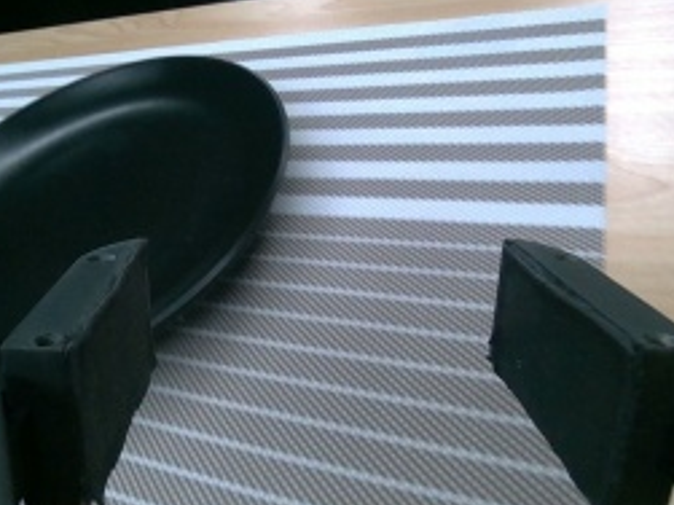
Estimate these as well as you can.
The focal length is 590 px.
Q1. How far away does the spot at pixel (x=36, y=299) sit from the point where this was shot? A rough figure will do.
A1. Close to 25 centimeters.

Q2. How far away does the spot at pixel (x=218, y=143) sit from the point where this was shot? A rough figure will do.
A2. Close to 28 centimeters.

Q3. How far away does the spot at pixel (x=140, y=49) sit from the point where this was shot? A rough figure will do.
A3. Close to 40 centimeters.

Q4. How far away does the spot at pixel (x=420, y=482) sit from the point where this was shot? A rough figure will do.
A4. Close to 17 centimeters.

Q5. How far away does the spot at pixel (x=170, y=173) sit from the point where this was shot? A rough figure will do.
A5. Close to 28 centimeters.

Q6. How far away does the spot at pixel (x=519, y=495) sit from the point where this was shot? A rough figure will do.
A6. Close to 16 centimeters.

